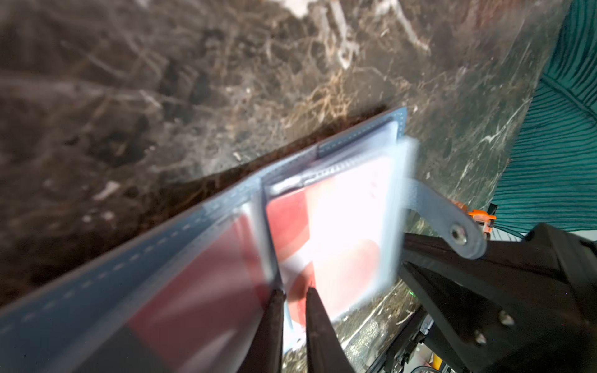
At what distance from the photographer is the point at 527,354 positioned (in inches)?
3.95

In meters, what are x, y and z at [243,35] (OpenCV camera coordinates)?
(-0.013, -0.036, 0.055)

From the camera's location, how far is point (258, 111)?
2.55 inches

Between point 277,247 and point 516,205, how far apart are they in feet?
1.968

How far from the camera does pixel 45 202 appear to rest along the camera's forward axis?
43 millimetres

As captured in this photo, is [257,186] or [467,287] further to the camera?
[467,287]

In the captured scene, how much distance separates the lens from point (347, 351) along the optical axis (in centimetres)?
18.6

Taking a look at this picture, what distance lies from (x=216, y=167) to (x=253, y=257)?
32 millimetres

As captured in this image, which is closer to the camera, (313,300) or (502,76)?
(313,300)

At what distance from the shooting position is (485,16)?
137mm

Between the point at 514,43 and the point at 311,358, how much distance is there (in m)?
0.285

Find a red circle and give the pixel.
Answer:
(362, 264)

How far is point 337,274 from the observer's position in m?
0.105

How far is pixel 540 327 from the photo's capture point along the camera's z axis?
9.2 centimetres

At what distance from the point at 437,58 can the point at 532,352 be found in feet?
0.473

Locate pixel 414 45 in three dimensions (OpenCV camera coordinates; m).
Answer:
(0.059, -0.061, 0.101)

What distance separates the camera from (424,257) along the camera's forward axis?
0.126 metres
